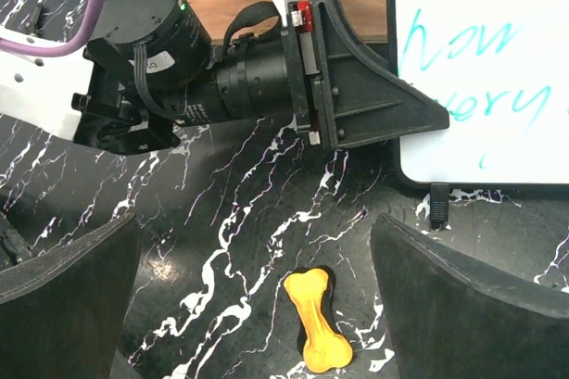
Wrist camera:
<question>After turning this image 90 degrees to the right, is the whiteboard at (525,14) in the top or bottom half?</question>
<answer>bottom</answer>
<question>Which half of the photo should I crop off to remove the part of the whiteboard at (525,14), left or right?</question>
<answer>right</answer>
